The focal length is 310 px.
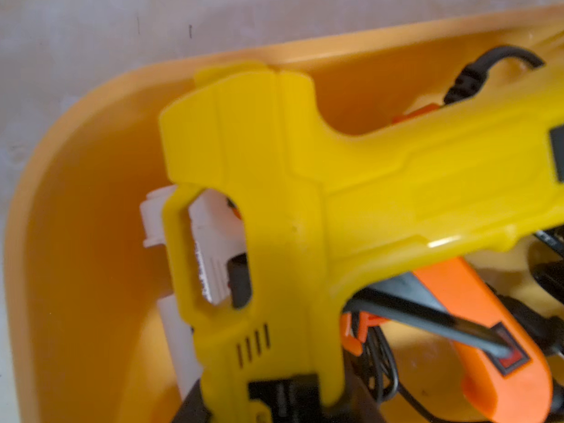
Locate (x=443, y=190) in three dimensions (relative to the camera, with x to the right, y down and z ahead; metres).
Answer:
(0.031, -0.004, 0.061)

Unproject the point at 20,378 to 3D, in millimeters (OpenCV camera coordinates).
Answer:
(-66, 39, 75)

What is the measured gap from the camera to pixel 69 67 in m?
0.145

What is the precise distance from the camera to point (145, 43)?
14.9cm

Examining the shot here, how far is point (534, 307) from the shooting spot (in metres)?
0.156

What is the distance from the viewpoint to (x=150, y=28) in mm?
149

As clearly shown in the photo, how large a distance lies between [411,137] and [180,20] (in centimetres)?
13.8

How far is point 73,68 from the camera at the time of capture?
145 mm

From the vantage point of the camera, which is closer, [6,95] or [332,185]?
[332,185]

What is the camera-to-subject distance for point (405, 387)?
0.485ft

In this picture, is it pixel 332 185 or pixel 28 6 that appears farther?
pixel 28 6

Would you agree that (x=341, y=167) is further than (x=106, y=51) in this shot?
No

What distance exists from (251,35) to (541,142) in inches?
5.19

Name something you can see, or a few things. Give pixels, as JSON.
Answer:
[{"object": "orange glue gun", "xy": [497, 351]}, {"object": "yellow storage box", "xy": [78, 280]}, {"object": "yellow hot melt glue gun", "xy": [306, 213]}]

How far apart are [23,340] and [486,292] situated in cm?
13.1

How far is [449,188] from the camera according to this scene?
0.061 metres

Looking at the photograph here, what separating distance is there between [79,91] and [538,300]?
0.798 ft

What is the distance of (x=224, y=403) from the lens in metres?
0.063
